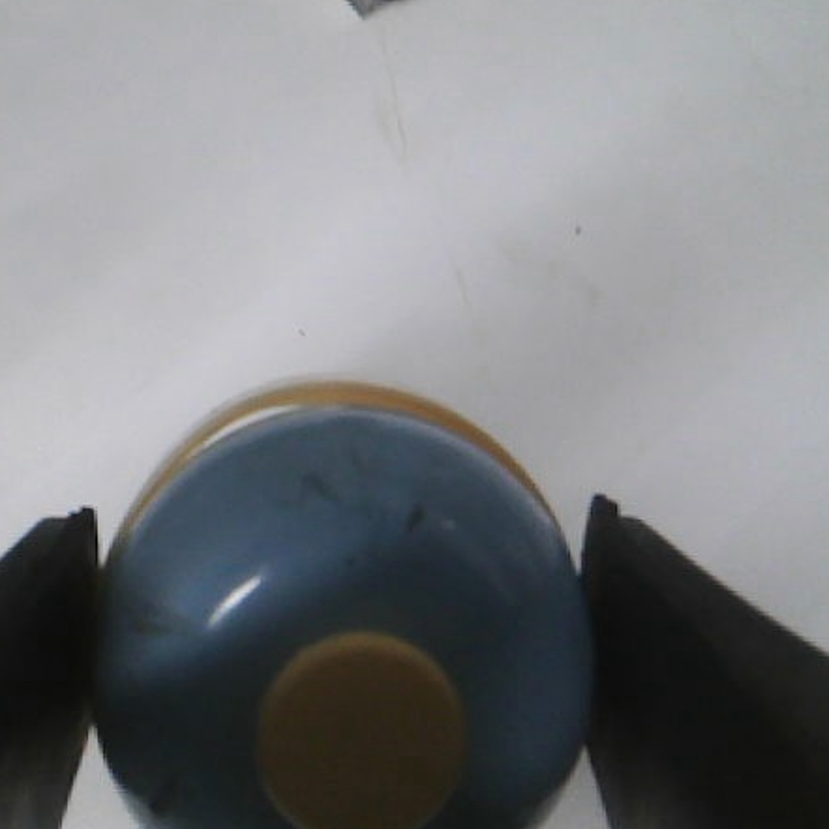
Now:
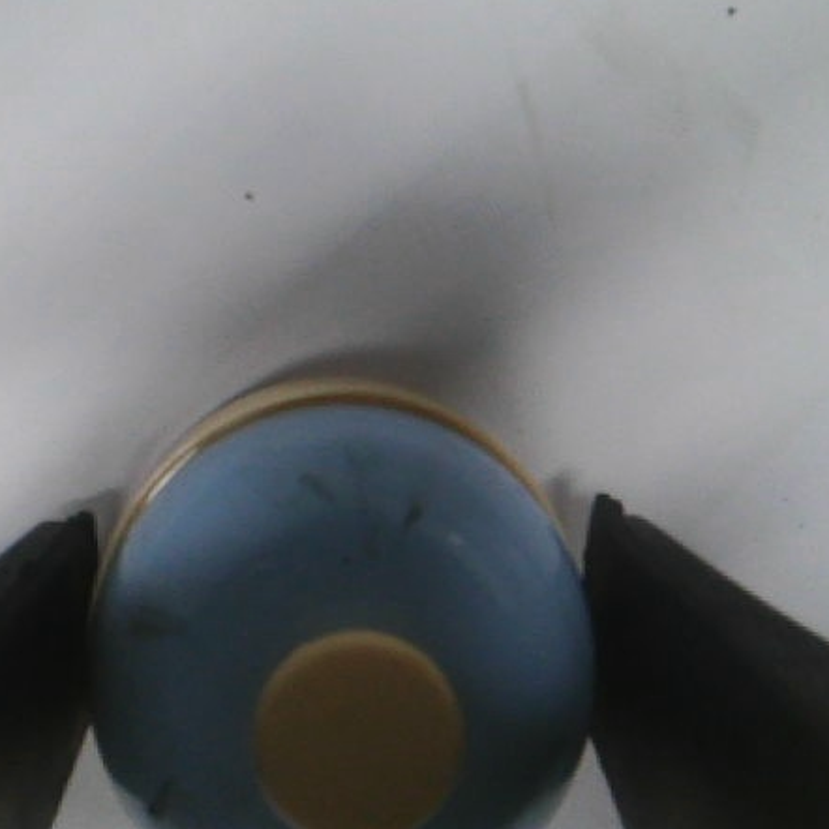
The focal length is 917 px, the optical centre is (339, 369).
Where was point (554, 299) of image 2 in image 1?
[480, 392]
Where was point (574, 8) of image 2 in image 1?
[487, 230]
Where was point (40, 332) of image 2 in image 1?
[186, 411]
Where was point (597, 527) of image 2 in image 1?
on the gripper
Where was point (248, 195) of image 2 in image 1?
[301, 332]
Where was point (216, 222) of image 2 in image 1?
[285, 349]
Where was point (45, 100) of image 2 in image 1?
[191, 284]
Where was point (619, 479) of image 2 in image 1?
hidden
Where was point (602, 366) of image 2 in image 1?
[510, 431]
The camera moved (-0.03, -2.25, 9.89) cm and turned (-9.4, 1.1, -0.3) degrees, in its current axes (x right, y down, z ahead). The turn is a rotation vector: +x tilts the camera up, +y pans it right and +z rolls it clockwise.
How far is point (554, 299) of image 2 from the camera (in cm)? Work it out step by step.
Match in image 1: (480, 392)
Lens distortion: small
Corrected for the turn = (480, 392) rotated by (9.4, -1.1, 0.3) degrees = (463, 242)
Parallax in x = 463 - 554 = -91 px
Pixels from centre = 463 - 339 = 124 px
Depth = (focal length * move right - pixels from centre * move ahead) / parallax = (917 * (-0.03) - 124 * 9.89) / (-91) = (-27.51 - 1226.36) / (-91) = -1253.87 / (-91) = 13.8 cm
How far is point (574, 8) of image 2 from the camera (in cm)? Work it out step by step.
Match in image 1: (487, 230)
Lens distortion: small
Corrected for the turn = (487, 230) rotated by (9.4, -1.1, 0.3) degrees = (476, 72)
Parallax in x = 476 - 574 = -98 px
Pixels from centre = 476 - 339 = 137 px
Depth = (focal length * move right - pixels from centre * move ahead) / parallax = (917 * (-0.03) - 137 * 9.89) / (-98) = (-27.51 - 1354.93) / (-98) = -1382.44 / (-98) = 14.1 cm
